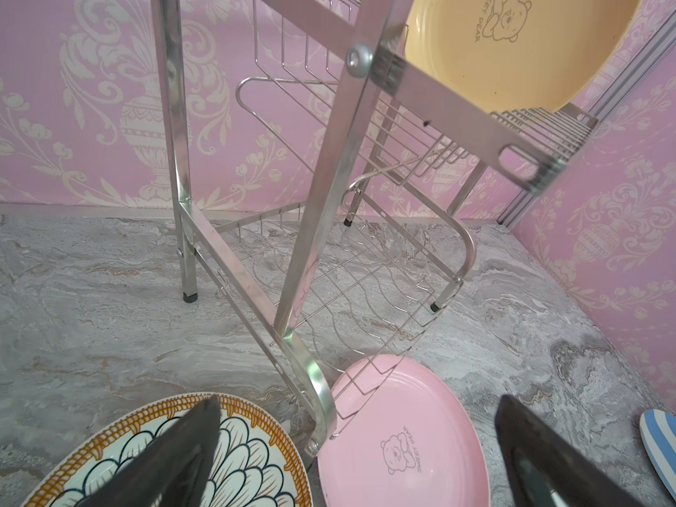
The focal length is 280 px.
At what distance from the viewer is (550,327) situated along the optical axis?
56.5 centimetres

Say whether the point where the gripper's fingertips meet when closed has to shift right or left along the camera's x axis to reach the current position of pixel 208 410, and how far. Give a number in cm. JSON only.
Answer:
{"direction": "left", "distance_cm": 4.5}

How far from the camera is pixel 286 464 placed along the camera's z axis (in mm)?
271

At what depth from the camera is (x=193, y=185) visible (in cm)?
47.5

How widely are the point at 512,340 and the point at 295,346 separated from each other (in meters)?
0.467

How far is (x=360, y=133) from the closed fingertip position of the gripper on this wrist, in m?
0.098

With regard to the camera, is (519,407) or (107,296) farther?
(107,296)

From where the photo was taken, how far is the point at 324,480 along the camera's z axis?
0.282 metres

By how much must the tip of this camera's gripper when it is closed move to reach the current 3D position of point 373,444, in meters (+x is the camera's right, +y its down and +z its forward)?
(0.036, 0.155, 0.232)

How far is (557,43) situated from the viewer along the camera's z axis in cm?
22.5

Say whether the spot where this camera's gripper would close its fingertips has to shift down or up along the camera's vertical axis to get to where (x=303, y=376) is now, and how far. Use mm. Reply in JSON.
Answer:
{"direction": "down", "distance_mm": 33}

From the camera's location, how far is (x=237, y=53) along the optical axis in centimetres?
36.7

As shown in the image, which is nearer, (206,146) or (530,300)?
(206,146)

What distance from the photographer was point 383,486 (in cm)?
30.4

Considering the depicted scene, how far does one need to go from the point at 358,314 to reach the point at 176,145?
1.021 feet

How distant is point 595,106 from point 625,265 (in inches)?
14.01

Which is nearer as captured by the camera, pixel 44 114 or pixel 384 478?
pixel 384 478

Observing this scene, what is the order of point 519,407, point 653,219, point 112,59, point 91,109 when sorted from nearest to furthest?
point 519,407 → point 112,59 → point 91,109 → point 653,219

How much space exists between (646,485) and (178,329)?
0.684 meters

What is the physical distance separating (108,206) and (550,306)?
85.9 cm

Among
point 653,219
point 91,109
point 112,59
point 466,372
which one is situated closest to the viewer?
point 112,59

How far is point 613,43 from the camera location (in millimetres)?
204

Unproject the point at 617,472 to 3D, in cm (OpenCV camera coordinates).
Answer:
(41.0, 30.0, 39.2)

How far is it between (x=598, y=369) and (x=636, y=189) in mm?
388

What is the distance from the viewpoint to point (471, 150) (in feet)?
0.306

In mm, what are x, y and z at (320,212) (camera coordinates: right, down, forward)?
(-8, -19, 140)

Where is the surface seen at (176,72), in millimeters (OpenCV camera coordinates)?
(-112, -118, 205)
